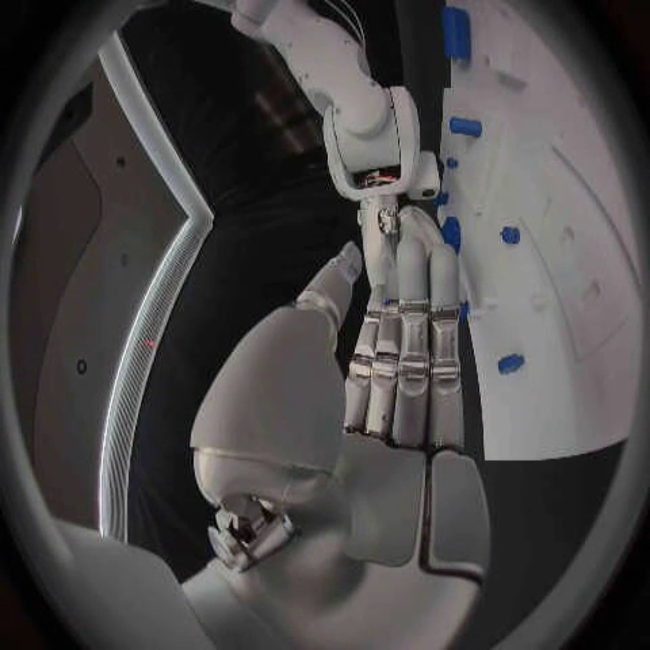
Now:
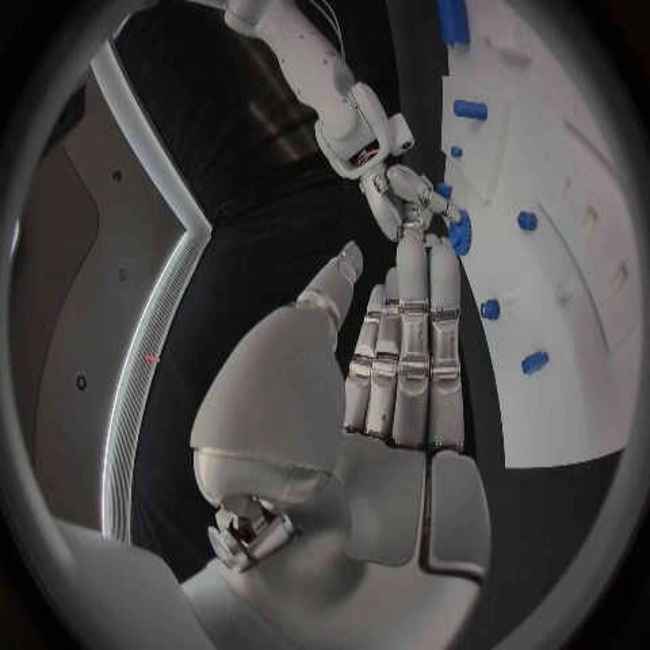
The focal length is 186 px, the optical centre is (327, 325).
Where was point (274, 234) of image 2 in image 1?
[275, 226]
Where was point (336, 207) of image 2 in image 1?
[338, 202]
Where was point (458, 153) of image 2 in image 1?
[454, 164]
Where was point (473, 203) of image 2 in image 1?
[464, 213]
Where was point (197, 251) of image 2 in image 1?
[198, 238]
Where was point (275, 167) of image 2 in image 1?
[279, 158]
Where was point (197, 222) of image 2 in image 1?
[199, 210]
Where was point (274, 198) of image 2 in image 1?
[276, 189]
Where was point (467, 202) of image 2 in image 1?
[459, 211]
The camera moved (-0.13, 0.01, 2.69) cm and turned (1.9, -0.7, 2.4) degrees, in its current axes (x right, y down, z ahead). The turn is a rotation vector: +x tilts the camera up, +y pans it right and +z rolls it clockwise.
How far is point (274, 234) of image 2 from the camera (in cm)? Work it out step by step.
Same point in image 1: (275, 226)
Lens distortion: too large to triangulate
Estimated depth ~ 115.4 cm
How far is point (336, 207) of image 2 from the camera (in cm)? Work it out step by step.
Same point in image 1: (338, 202)
Lens distortion: too large to triangulate
Estimated depth ~ 110.4 cm
